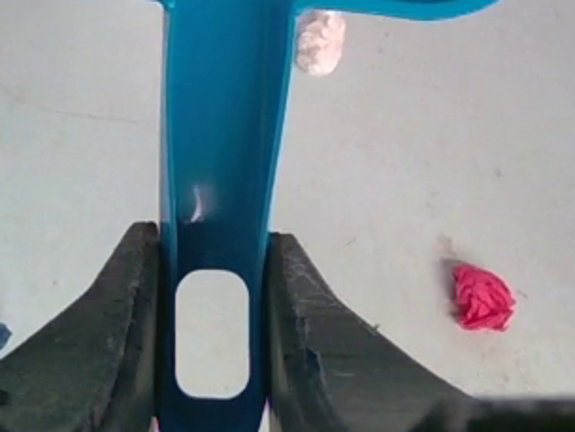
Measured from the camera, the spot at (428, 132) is fifty centimetres away.
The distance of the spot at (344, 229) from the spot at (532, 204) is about fourteen centimetres.
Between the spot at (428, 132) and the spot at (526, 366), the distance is fourteen centimetres.
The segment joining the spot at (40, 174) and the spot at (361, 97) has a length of twenty centimetres.
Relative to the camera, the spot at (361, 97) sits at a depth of forty-eight centimetres.
